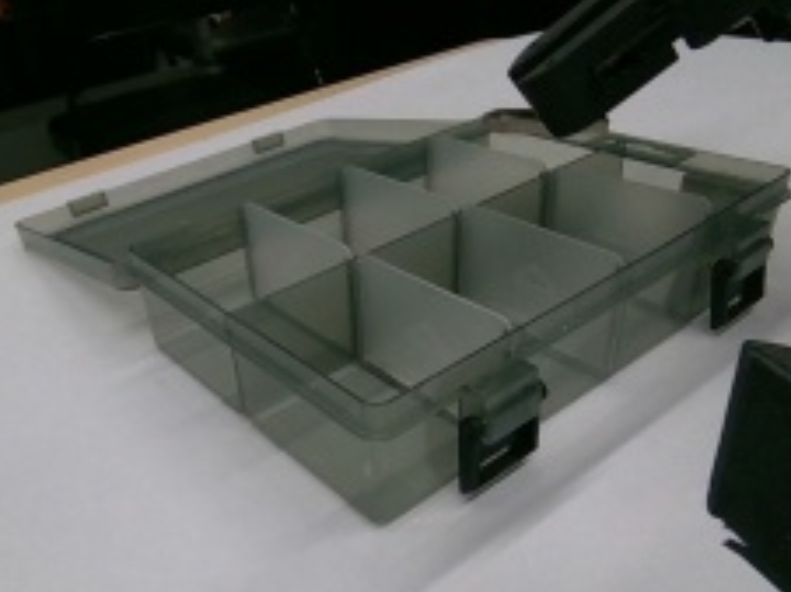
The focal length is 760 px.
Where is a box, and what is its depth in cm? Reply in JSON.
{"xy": [411, 285], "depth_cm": 22.1}
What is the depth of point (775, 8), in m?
0.200
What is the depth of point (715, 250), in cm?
24.3
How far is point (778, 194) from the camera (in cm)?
25.5
